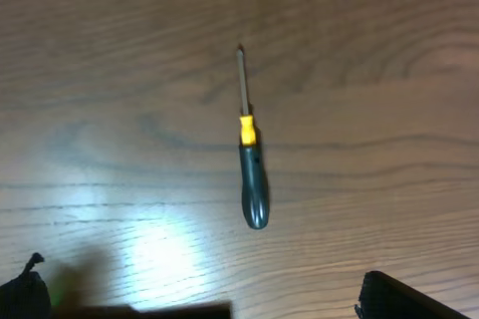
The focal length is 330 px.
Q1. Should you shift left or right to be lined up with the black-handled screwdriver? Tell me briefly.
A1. Should be right.

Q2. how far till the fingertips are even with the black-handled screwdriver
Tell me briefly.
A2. 17.3 centimeters from the fingertips.

